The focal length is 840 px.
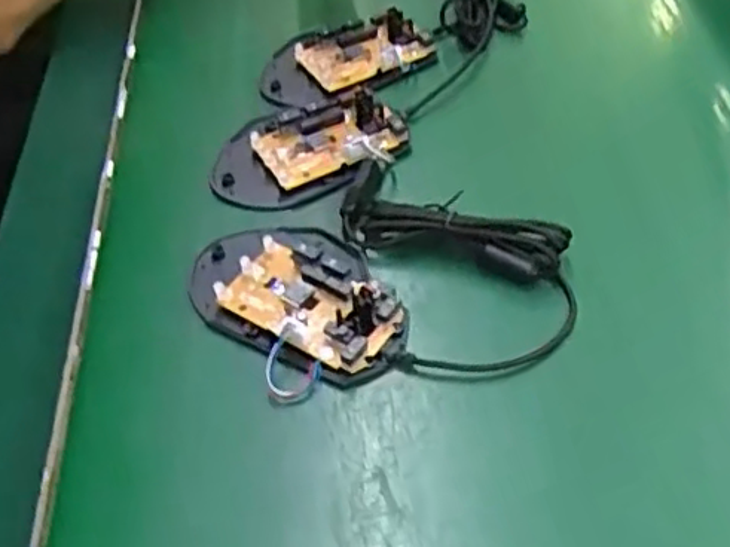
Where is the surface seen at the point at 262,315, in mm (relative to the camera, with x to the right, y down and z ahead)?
(-47, 19, 382)

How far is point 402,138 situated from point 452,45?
10.7 centimetres

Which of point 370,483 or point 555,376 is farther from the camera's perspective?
point 555,376

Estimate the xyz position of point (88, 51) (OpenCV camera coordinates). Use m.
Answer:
(-0.183, -0.147, 0.555)

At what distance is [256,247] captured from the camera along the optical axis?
412mm

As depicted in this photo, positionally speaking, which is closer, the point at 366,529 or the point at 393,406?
the point at 366,529

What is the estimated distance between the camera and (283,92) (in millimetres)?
503

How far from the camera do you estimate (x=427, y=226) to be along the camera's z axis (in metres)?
0.41

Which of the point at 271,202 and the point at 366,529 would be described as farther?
the point at 271,202

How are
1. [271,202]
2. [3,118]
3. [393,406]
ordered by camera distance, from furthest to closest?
[3,118]
[271,202]
[393,406]

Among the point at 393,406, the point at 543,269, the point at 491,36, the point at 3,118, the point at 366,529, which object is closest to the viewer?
the point at 366,529

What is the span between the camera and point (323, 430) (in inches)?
13.83

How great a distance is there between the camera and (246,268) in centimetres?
39.8

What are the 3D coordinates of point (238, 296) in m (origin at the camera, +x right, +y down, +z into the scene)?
(-0.059, 0.011, 0.390)

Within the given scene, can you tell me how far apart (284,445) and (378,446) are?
0.135 feet

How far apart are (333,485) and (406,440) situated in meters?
0.04

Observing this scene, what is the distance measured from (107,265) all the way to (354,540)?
32.4cm

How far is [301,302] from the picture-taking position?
0.39m

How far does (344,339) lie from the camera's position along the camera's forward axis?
365 millimetres

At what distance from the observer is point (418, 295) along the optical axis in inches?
15.52

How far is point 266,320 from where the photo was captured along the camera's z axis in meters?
0.38

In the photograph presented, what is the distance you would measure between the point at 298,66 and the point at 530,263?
20.0 cm

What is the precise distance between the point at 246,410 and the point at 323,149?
0.15 meters
